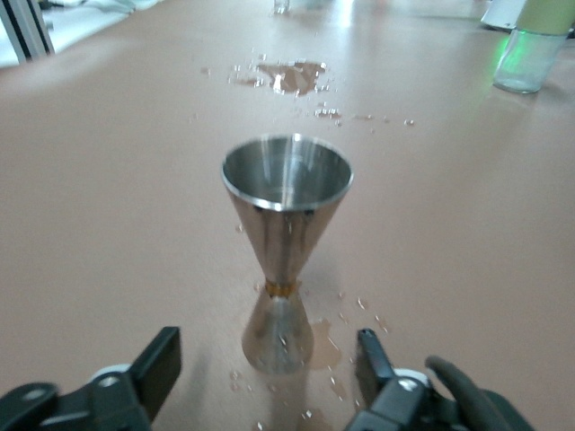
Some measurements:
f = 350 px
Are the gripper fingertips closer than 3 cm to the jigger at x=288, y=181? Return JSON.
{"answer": false}

